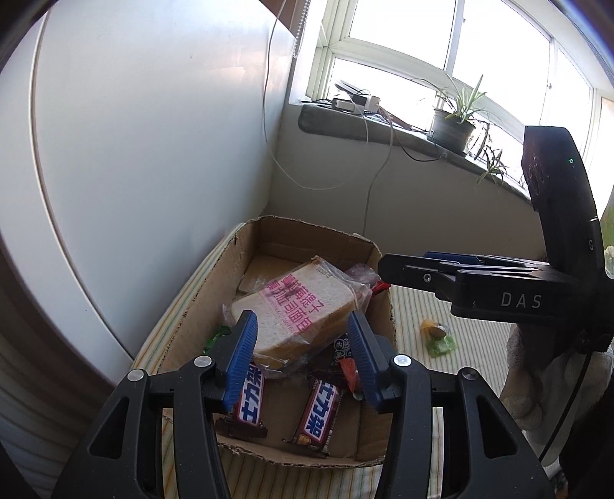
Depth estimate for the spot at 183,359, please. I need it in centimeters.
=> roughly 15.8 centimeters
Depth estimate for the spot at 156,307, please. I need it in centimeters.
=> roughly 23.9 centimeters
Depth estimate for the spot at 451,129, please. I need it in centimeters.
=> roughly 53.1 centimeters
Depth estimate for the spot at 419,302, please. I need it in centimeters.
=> roughly 31.9 centimeters
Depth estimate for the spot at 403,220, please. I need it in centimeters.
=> roughly 68.9 centimeters
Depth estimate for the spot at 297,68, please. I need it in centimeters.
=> roughly 50.6 centimeters
